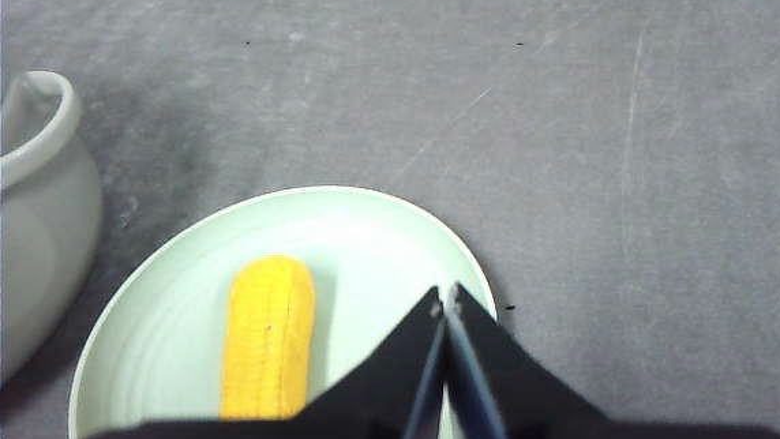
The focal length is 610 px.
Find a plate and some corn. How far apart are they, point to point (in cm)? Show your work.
Plate: at (374, 251), depth ≈ 35.5 cm
Corn: at (270, 316), depth ≈ 29.0 cm
Gap across the image ≈ 4.7 cm
Depth gap = 35.5 − 29.0 = 6.5 cm
Distance = √(gap across the image² + depth gap²) = √(4.7² + 6.5²) = 8.0 cm
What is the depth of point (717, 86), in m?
0.450
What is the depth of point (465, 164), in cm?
41.2
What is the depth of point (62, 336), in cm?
33.7
